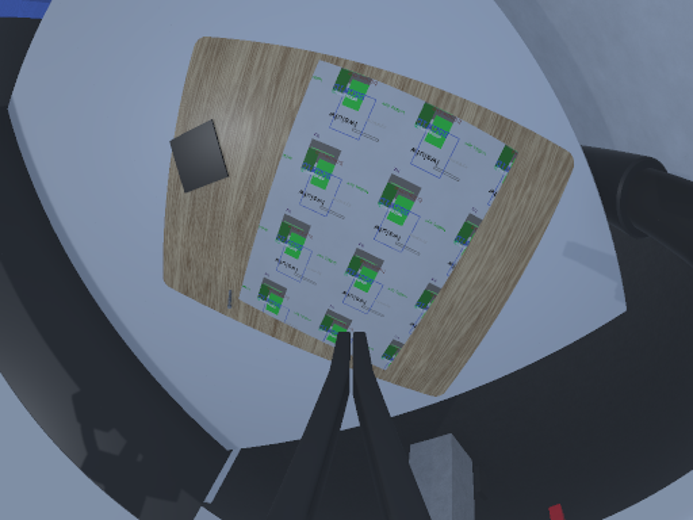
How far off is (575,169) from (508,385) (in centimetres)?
147.4

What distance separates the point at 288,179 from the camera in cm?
31.5

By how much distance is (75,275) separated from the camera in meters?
0.461

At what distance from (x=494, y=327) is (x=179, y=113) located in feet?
1.462

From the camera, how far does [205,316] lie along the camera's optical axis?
16.43 inches

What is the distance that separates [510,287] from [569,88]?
608 millimetres

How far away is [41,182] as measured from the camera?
41.0cm

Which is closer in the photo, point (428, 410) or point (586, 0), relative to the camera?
point (586, 0)

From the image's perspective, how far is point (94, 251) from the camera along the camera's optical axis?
16.96 inches

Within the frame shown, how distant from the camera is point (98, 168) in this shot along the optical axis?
36.4cm

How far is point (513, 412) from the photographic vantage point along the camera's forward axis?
1.446 meters

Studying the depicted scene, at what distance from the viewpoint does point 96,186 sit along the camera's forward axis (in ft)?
1.236

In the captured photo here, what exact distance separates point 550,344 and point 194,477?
65.8 cm

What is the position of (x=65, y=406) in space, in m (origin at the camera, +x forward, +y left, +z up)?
(0.338, 0.469, -0.245)

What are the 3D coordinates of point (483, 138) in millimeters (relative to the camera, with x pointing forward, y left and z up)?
(261, -128, 113)

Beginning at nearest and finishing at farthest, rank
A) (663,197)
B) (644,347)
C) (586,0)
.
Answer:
(663,197) < (586,0) < (644,347)

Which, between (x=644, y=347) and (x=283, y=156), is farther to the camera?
(x=644, y=347)

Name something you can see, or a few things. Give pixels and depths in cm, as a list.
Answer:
- tile (199, 157): 32.3 cm
